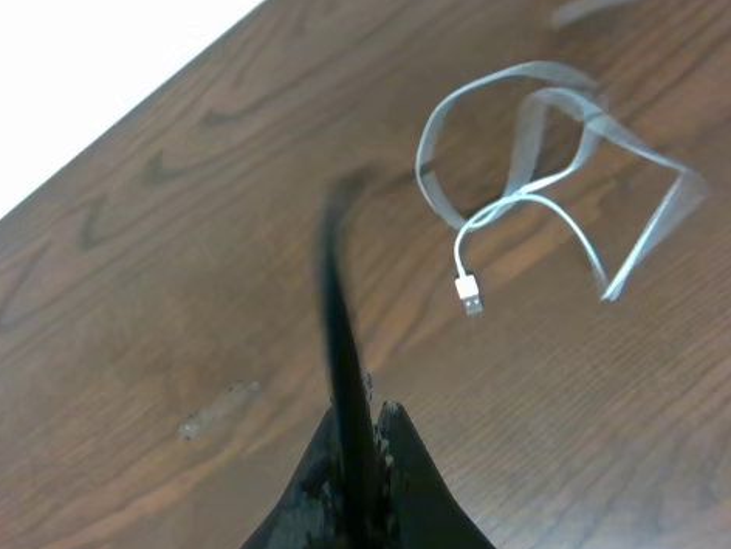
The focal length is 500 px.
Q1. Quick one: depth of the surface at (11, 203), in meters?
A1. 0.514 m

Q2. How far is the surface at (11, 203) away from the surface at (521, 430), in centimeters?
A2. 53.6 cm

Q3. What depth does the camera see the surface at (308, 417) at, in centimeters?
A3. 38.6 cm

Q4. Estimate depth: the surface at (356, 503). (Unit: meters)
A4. 0.063 m

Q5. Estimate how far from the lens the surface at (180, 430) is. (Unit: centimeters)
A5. 41.4 cm

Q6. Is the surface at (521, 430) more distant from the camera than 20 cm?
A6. Yes

